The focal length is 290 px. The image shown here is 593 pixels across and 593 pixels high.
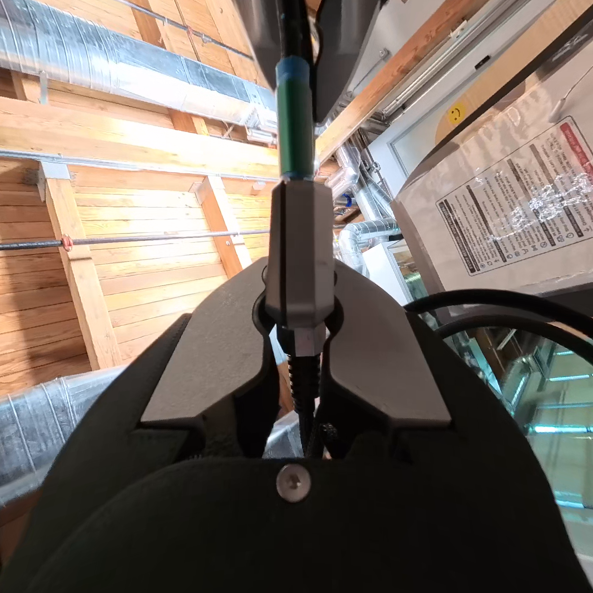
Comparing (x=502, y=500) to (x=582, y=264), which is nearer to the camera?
(x=502, y=500)

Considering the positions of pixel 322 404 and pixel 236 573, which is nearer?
pixel 236 573

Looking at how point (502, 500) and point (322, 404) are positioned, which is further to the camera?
point (322, 404)

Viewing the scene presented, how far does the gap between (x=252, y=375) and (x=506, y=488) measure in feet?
0.181

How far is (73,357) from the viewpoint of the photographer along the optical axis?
2.026m

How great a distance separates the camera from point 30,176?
6.906ft

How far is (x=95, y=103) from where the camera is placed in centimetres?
269.2

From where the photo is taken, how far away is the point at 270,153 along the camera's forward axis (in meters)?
3.083

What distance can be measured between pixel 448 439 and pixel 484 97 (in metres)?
0.447

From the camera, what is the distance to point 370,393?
7.0 centimetres

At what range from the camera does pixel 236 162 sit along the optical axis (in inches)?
109.96

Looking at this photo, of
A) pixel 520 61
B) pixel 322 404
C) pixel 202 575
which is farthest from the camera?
pixel 520 61

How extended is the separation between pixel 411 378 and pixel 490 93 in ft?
1.416

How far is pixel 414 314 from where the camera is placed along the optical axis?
0.092 m

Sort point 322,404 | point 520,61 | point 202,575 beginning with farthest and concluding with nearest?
point 520,61
point 322,404
point 202,575

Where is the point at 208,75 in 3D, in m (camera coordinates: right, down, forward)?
(-0.771, -1.967, 2.476)

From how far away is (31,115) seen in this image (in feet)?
5.915

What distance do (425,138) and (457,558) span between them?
4.537m

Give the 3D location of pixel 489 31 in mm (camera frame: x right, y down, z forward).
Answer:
(2381, -3267, 3315)

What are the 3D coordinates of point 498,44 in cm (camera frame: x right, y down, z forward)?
(216.5, -269.7, 288.7)

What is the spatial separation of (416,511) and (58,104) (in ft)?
11.902

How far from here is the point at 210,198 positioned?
2.865m

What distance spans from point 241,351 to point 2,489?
1.848 metres
